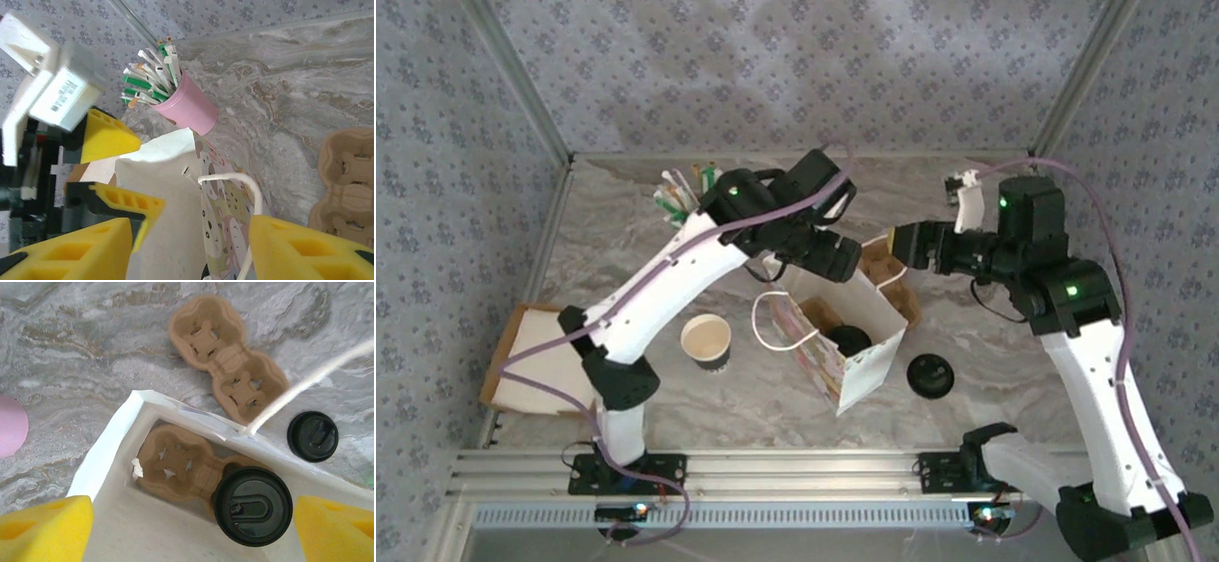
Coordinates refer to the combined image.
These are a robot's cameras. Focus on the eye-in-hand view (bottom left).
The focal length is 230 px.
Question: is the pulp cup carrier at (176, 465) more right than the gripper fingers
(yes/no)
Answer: No

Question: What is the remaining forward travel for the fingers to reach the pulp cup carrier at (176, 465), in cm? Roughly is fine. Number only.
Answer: 24

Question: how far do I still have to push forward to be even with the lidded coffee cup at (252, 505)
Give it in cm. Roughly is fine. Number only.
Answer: 12

